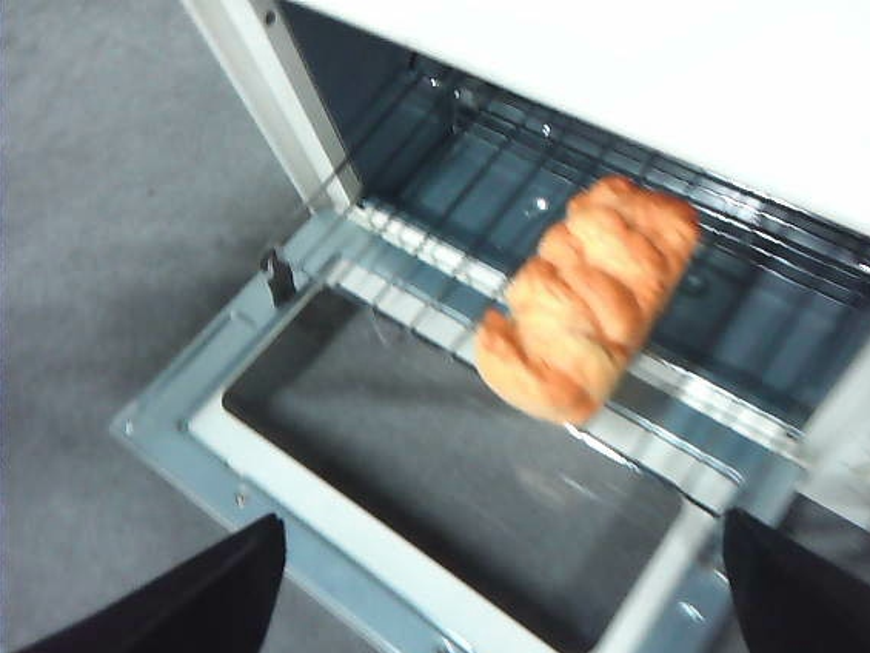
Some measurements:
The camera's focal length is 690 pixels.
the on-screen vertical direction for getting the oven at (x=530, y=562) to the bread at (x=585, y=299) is up
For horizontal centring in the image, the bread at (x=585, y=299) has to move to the left.
